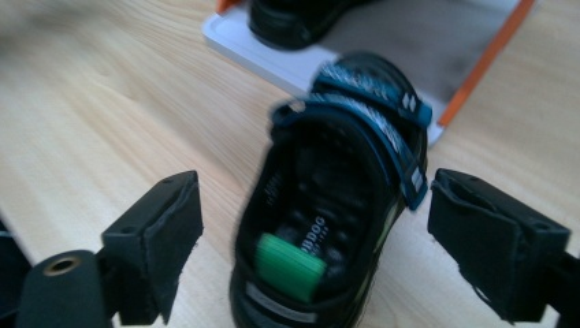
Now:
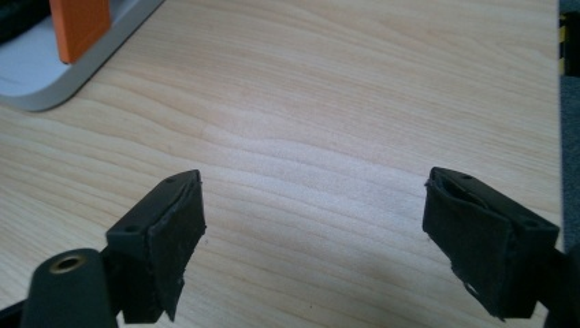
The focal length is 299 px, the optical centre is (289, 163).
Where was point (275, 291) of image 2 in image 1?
out of view
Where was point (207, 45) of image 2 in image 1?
[542, 134]
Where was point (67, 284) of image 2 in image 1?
on the gripper
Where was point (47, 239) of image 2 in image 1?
[446, 277]
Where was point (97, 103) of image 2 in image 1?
[452, 162]
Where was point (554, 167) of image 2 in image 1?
out of view
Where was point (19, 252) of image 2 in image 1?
[427, 280]
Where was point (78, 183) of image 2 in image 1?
hidden
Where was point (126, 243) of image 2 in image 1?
on the gripper
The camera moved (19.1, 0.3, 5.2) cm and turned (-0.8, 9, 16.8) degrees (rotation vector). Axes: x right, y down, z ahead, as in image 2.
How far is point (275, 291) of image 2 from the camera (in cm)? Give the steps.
Same point in image 1: out of view, so can't triangulate
Depth by eye ≈ 11.9 cm
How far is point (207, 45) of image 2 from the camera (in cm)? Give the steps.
Same point in image 1: (542, 134)
Lens distortion: small
Without the rotation = (542, 134) rotated by (0.8, -9, -16.8) degrees = (454, 75)
Shift in x = 454 − 207 = 247 px
Pixels from centre = 454 − 289 = 165 px
Depth = (focal length × move right − pixels from centre × move ahead) ÷ shift = (299 × 19.1 − 165 × 5.2) ÷ 247 = (5710.9 − 858) ÷ 247 = 4852.9 ÷ 247 = 19.6 cm
